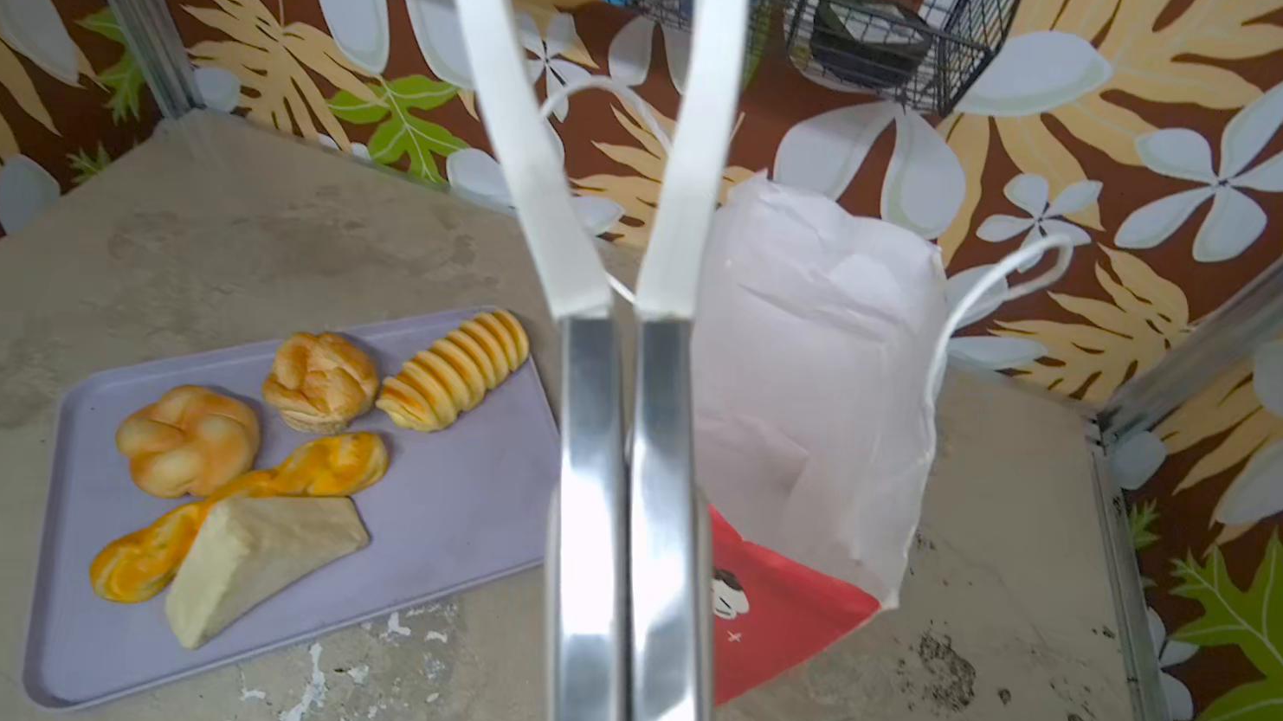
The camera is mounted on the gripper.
Input: Check which of the tray and the pale slice is farther from the camera.
Output: tray
Input: The ridged roll located at x=468, y=363 is how far from the tray located at x=462, y=497? Measure in millimeters. Number only.
Output: 111
Input: Determine whether the pale slice is narrower than 130 mm. Reply YES or NO.
Output: YES
Input: Calculate the distance from the pale slice located at x=266, y=540 to the round bun located at x=185, y=443. Measure in millimeters. Number only.
Output: 125
Input: How long is the ridged roll located at x=468, y=363? Measure in millimeters. Number only.
Output: 141
